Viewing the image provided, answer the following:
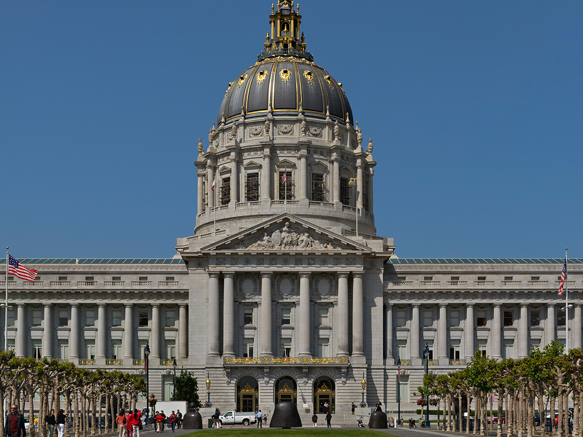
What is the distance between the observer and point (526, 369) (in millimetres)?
75359

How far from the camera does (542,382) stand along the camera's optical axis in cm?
7568

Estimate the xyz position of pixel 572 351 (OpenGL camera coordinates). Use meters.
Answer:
(18.24, -8.62, -71.31)

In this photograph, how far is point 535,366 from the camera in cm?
7380

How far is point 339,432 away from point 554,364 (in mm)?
15412

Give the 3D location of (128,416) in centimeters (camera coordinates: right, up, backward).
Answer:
(-954, -1155, -6394)

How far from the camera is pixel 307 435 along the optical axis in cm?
6976

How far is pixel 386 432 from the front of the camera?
260ft

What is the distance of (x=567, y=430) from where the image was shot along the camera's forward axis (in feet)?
236

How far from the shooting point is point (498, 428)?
77.4m

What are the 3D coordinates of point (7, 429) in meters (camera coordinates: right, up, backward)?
(-13.71, -10.22, -52.88)

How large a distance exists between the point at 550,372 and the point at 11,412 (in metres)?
37.7

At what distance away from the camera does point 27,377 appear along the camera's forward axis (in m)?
78.9

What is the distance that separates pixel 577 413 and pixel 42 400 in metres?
37.9

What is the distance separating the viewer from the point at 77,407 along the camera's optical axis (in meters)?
78.7

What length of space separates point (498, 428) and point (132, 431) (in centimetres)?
2639

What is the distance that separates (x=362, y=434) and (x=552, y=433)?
507 inches
